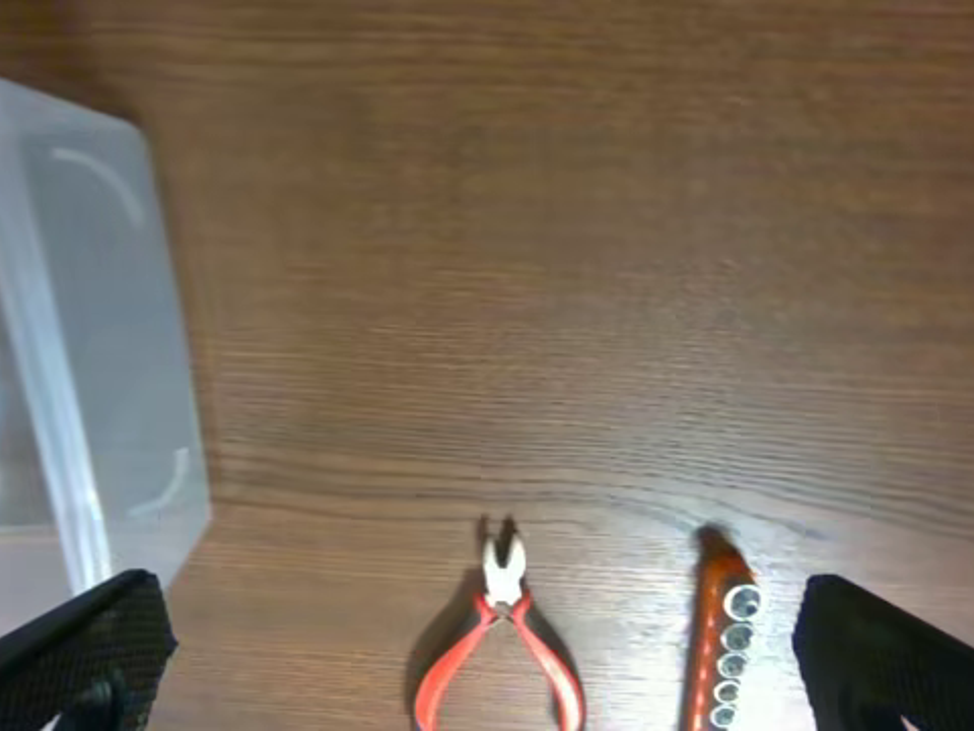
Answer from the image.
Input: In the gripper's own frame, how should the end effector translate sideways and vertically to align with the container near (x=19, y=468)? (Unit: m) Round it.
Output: Left: 0.19 m and down: 0.08 m.
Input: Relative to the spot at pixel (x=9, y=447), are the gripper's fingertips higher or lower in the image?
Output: Lower.
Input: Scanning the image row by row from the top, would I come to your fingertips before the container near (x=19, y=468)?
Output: No.
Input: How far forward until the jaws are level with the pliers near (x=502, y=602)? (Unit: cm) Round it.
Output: 14 cm.
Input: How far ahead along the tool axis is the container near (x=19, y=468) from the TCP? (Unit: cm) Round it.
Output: 16 cm.
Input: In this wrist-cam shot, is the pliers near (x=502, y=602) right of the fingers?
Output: Yes.
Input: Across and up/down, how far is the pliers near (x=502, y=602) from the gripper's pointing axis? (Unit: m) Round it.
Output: Right: 0.01 m and down: 0.13 m.
